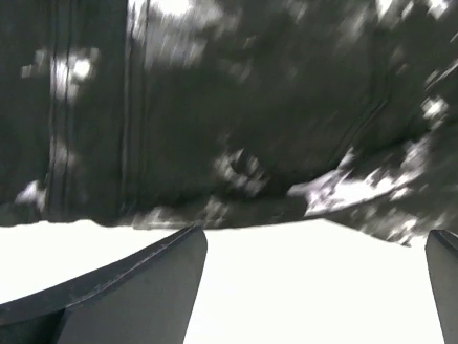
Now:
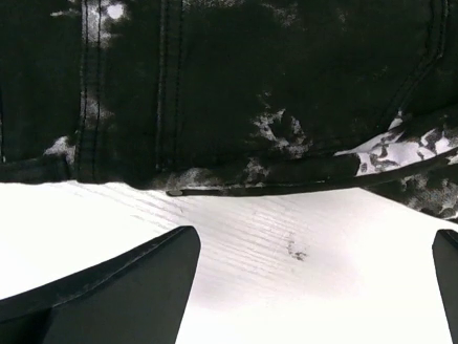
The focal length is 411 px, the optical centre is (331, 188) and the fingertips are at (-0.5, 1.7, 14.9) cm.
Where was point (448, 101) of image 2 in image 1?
[393, 140]
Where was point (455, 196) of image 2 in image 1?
[402, 223]
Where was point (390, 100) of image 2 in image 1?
[340, 139]
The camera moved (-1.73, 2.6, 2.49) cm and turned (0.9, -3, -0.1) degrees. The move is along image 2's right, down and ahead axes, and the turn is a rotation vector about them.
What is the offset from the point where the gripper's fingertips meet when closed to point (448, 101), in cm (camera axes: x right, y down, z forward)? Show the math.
Match in image 1: (393, 140)
Lens distortion: small
With the camera's turn undone = (393, 140) rotated by (-0.9, 3, 0.1) degrees = (415, 146)
Parallax in y = 146 - 101 = 45 px
Pixels from centre = 146 - 188 = -42 px
Depth = (focal length * move down - pixels from centre * move ahead) / parallax = (411 * 2.6 - (-42) * 2.49) / 45 = (1068.6 - (-104.58)) / 45 = 1173.18 / 45 = 26.1 cm
Right of the camera = (x - centre x) * depth / focal length = (448 - 331) * 26.1 / 411 = 7.4 cm
Down from the camera = (y - centre y) * depth / focal length = (101 - 188) * 26.1 / 411 = -5.5 cm
From the fingertips = (right, down, depth) - fingertips = (7.4, -5.5, 26.1) - (-0.5, 1.7, 14.9) = (7.9, -7.2, 11.2) cm
Would the fingertips close on that exact spot? no
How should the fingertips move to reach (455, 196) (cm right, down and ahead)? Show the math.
Match in image 1: (402, 223)
Lens distortion: small
With the camera's turn undone = (402, 223) rotated by (-0.9, 3, 0.1) degrees = (424, 230)
Parallax in y = 230 - 196 = 34 px
Pixels from centre = 230 - 188 = 42 px
Depth = (focal length * move down - pixels from centre * move ahead) / parallax = (411 * 2.6 - 42 * 2.49) / 34 = (1068.6 - 104.58) / 34 = 964.02 / 34 = 28.4 cm
Right of the camera = (x - centre x) * depth / focal length = (455 - 331) * 28.4 / 411 = 8.6 cm
Down from the camera = (y - centre y) * depth / focal length = (196 - 188) * 28.4 / 411 = 0.6 cm
From the fingertips = (right, down, depth) - fingertips = (8.6, 0.6, 28.4) - (-0.5, 1.7, 14.9) = (9.1, -1.1, 13.5) cm
Would the fingertips close on that exact spot? no
